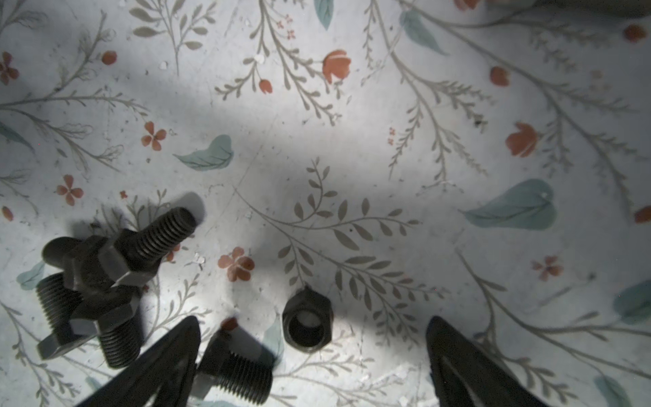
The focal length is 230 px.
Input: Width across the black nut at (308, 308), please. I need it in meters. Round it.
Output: 0.02m.
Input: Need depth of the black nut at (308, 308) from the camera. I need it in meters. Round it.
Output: 0.10m.
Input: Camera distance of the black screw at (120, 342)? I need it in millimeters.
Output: 109mm.
